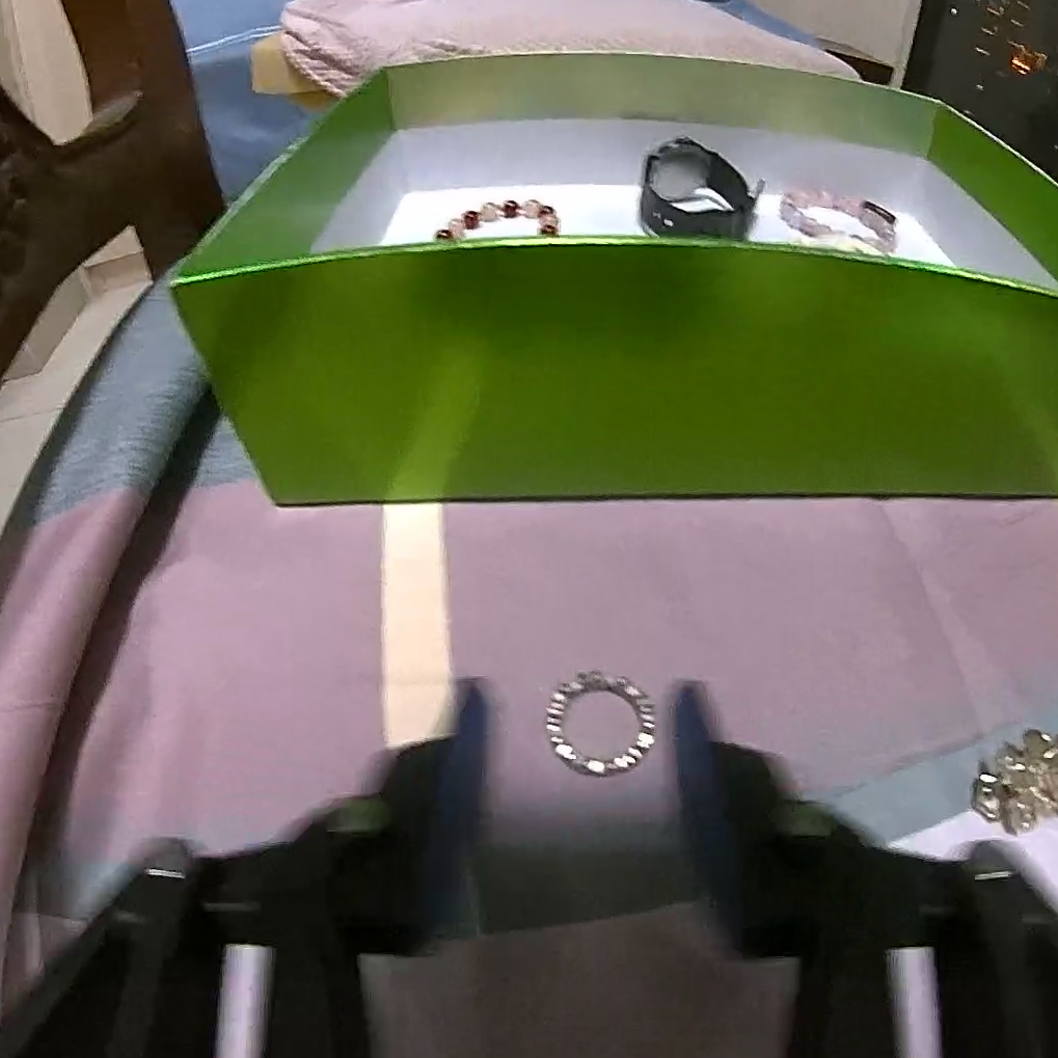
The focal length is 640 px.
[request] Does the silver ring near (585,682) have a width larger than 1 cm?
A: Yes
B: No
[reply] A: Yes
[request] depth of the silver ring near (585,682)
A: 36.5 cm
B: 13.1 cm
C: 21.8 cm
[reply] B: 13.1 cm
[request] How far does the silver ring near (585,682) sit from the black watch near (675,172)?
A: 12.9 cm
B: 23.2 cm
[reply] B: 23.2 cm
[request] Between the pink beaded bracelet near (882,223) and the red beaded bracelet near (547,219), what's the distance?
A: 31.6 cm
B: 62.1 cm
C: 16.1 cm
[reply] C: 16.1 cm
